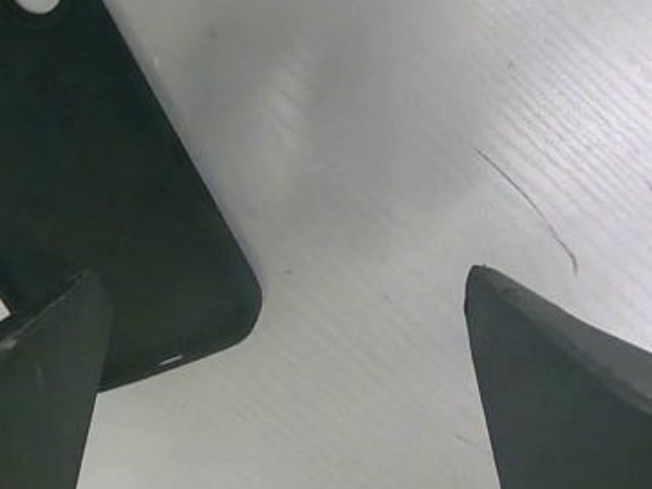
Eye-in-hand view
nearer of point (297,442) and point (385,49):
Point (385,49)
point (82,352) depth:
5.1 inches
point (244,341) depth (from camera):
8.8 inches
lens-to-point (526,132) distance:
7.4 inches
camera depth of point (454,141):
7.5 inches
Distance (point (244,341), point (454,141)):
3.6 inches
point (344,284) depth:
8.4 inches
